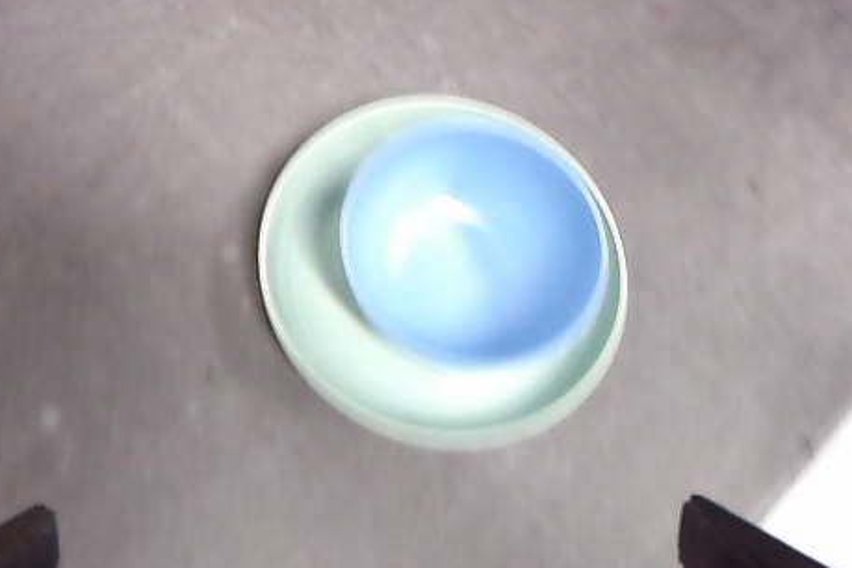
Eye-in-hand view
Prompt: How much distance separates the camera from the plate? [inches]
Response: 17.6

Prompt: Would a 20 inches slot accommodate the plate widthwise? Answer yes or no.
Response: yes

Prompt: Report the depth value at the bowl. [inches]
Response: 18.5

